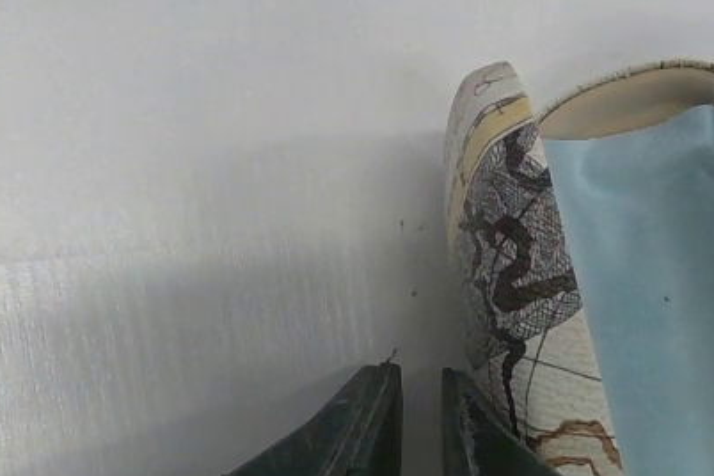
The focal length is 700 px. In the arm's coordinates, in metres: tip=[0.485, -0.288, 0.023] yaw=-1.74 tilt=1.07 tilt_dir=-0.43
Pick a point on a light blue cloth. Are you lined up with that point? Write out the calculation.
Light blue cloth: pixel (677, 217)
Where the gripper would land if lowered vertically: (417, 379)
Gap right in the image ≈ 0.060 m
Gap up in the image ≈ 0.039 m
Image right, in the arm's axes = (cos(yaw), sin(yaw)) = (cos(-1.74), sin(-1.74)) = (-0.168, -0.986)
Image up, in the arm's axes = (-sin(yaw), cos(yaw)) = (0.986, -0.168)
Move = gap right * image right + gap up * image up = 0.060 * (-0.168, -0.986) + 0.039 * (0.986, -0.168) = (0.028, -0.066) m
Goal = tip + move = (0.485, -0.288) + (0.028, -0.066) = (0.513, -0.354) m
Length of the move = sqrt(0.028^2 + (-0.066)^2) = 0.072 m
Lined up (within 0.02 m)? 0.072 >= 0.02, so no
